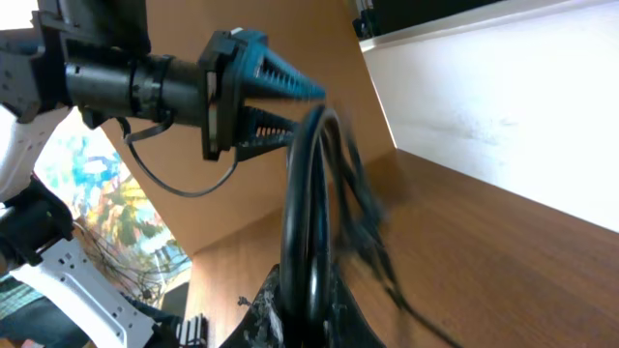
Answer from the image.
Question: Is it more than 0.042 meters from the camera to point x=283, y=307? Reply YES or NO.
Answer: YES

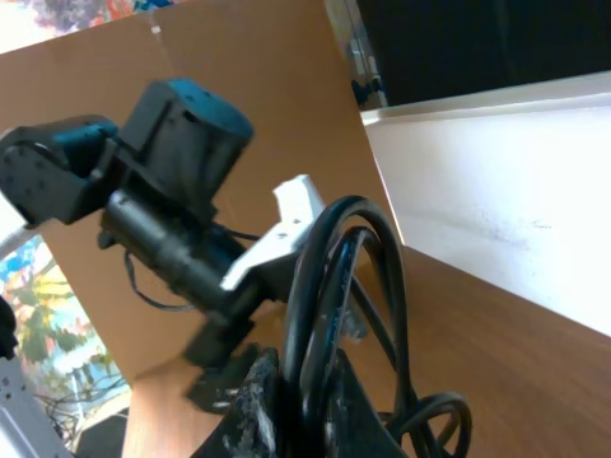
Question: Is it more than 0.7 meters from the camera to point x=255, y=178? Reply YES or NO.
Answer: YES

